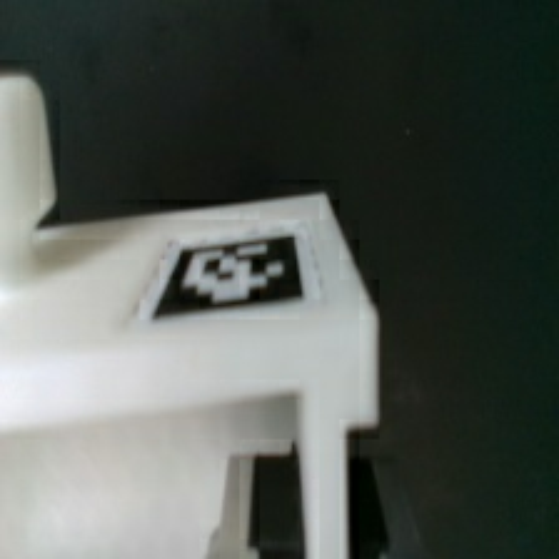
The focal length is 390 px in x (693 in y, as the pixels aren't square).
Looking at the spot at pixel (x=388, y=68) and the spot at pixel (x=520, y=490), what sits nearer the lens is the spot at pixel (x=388, y=68).
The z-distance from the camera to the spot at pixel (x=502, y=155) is 5.3 in.
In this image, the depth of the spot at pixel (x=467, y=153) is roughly 5.3 in.
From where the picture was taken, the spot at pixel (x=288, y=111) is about 5.1 in away.
